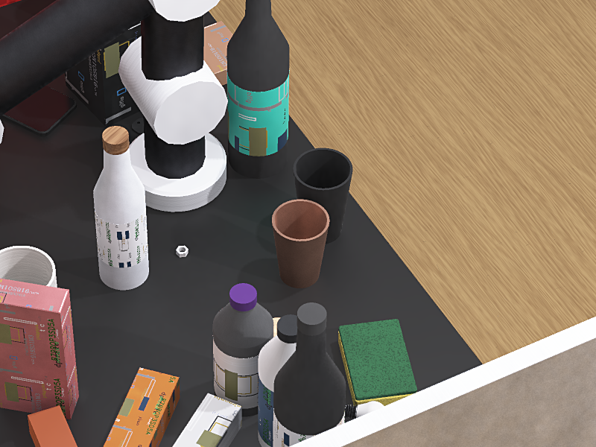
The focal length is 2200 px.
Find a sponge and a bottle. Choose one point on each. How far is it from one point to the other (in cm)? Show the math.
Sponge: pixel (376, 362), depth ~ 254.4 cm
Bottle: pixel (308, 384), depth ~ 227.4 cm
Offset across the image ~ 8.1 cm
Depth offset = 254.4 - 227.4 = 27.0 cm
Total distance = sqrt(offset across the image**2 + depth offset**2) = sqrt(8.1**2 + 27.0**2) = 28.2 cm
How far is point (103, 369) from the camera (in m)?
2.565
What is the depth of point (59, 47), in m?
2.549
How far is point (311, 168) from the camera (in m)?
2.685
